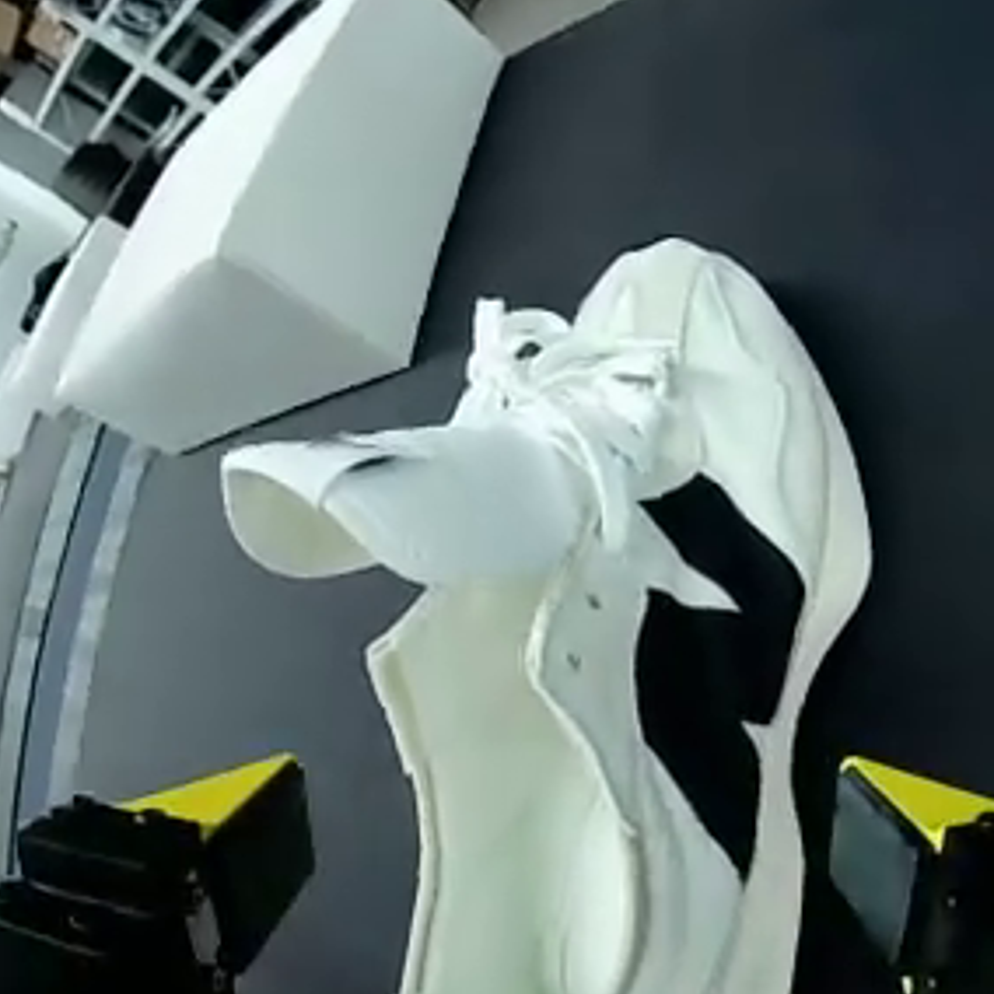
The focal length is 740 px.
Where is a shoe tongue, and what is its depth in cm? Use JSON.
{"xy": [446, 502], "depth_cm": 14.5}
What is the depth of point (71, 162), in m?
3.187
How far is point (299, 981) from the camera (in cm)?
31.3
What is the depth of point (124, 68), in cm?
324.4
